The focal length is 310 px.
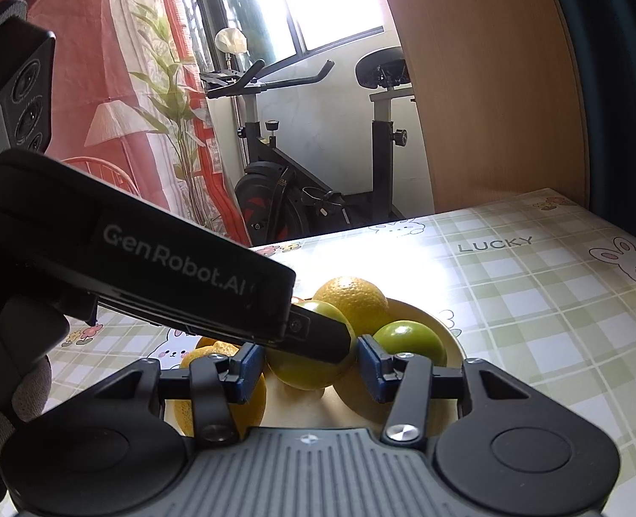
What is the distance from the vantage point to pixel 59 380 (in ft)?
0.86

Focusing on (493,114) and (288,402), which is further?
(493,114)

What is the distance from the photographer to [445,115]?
489 mm

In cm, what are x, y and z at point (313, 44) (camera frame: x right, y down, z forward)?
(-1.3, -103.8, 129.4)

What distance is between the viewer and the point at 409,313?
0.21 metres

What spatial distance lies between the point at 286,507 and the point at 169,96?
1.16 m

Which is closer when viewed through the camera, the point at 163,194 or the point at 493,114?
the point at 493,114

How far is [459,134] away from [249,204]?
3.378ft

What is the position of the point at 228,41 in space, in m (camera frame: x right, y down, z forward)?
(-0.469, -1.166, 1.364)

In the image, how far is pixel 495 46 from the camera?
0.37 m

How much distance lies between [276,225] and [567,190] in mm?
1082

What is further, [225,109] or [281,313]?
[225,109]

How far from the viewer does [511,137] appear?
435 mm

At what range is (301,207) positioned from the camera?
1.22 metres

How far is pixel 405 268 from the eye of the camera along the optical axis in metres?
0.32

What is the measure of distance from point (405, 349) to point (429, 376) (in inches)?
2.61

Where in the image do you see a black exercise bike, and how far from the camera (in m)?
[309,177], 1.135 m

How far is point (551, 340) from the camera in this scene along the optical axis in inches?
6.69
